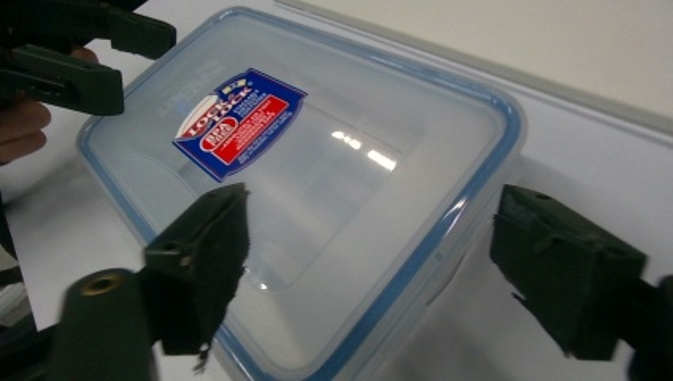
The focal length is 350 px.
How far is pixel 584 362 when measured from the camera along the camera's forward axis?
0.407 ft

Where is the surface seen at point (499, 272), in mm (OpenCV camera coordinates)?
(73, 37, 153)

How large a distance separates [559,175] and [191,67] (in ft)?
0.67

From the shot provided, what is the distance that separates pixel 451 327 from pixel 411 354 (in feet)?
0.07

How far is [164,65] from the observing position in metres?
0.20

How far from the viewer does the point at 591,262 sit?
6.8 cm

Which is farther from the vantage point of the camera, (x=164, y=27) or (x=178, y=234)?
(x=164, y=27)

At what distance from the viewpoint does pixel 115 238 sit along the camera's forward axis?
0.769 feet

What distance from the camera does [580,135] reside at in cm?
17.4

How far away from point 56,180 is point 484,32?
0.35 meters

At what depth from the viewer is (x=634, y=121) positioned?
6.48 inches

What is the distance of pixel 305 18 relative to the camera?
0.30m

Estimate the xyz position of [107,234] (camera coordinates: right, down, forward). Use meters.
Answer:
(-0.160, 0.031, 0.239)

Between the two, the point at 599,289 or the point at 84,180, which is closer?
the point at 599,289

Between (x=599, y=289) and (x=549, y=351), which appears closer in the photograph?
(x=599, y=289)

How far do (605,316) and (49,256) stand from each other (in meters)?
0.32

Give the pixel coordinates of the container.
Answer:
(318, 181)

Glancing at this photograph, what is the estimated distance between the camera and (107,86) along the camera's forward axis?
158 millimetres
